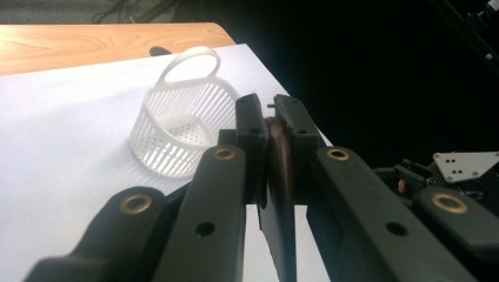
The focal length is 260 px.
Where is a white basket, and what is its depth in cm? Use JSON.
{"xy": [187, 109], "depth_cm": 38.0}
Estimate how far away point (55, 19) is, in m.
1.222
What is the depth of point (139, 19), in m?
1.505
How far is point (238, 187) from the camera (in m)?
0.068
